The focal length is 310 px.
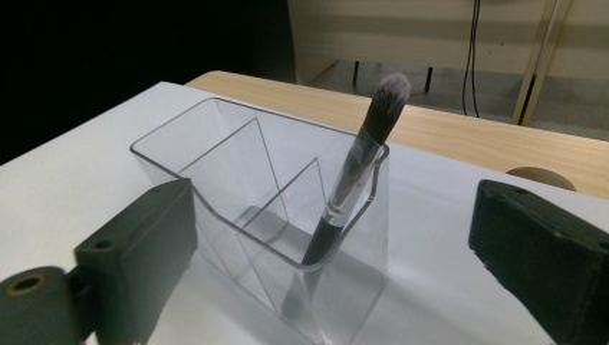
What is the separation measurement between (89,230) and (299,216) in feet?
0.71

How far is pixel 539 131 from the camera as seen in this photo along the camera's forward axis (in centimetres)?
30.1

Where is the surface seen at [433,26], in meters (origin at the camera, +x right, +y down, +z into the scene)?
(0.505, -0.568, 1.213)

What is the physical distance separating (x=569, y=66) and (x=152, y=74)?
135.1cm

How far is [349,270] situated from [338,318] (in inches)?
1.04

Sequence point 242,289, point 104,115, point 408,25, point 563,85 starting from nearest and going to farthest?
point 242,289, point 104,115, point 408,25, point 563,85

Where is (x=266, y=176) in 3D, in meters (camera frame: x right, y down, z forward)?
(-0.024, 0.003, 0.202)

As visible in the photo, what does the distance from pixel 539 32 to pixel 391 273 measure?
125.0cm

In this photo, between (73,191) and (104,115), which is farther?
(104,115)

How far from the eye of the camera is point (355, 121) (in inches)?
14.60

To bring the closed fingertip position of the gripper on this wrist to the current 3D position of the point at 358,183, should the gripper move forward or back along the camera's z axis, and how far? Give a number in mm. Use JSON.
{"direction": "forward", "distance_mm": 19}

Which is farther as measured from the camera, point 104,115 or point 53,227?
point 104,115

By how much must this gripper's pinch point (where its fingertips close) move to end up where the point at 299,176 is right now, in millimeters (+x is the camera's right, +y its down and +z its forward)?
(-11, -4, 44)

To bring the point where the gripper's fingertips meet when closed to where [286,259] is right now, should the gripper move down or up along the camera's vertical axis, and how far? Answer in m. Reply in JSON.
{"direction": "down", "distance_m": 0.025}

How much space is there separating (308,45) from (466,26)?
2.429 ft

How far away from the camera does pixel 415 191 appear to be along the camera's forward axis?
0.786ft

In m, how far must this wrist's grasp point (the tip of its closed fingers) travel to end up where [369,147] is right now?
0.03

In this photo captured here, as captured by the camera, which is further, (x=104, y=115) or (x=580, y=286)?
(x=104, y=115)

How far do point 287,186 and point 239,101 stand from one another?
0.33 meters

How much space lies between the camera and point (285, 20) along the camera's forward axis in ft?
3.92

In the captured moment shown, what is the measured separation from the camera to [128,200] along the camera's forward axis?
0.30m

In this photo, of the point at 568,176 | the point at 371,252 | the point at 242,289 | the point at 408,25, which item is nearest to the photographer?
the point at 371,252

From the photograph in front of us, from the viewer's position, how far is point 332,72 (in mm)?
2039

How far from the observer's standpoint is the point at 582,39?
100.3 centimetres

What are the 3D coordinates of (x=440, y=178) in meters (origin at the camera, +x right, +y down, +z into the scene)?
(0.107, 0.006, 0.245)

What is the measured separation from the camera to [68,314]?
0.05m

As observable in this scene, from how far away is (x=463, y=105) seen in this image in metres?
1.45
